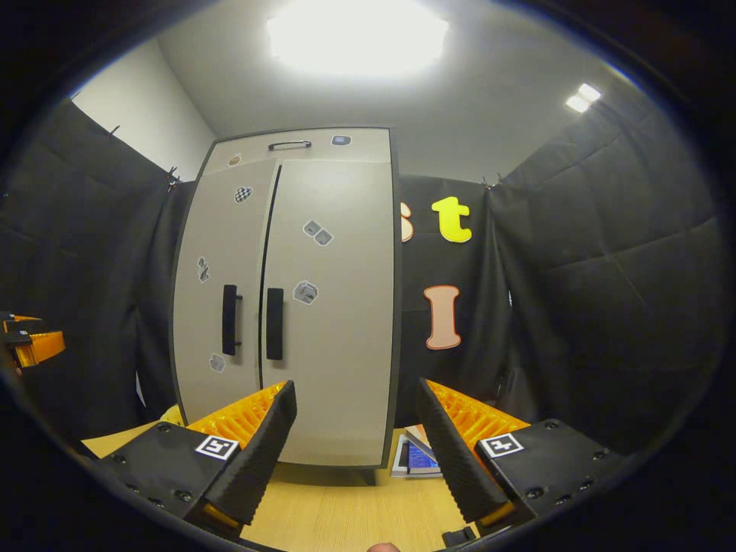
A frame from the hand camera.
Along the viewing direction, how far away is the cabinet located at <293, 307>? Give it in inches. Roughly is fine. 18 in
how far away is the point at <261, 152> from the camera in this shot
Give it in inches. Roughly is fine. 21 in
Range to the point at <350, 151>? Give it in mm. 539 mm
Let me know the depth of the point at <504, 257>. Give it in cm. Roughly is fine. 109 cm
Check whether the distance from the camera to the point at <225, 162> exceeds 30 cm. yes
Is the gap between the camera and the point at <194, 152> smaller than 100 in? yes
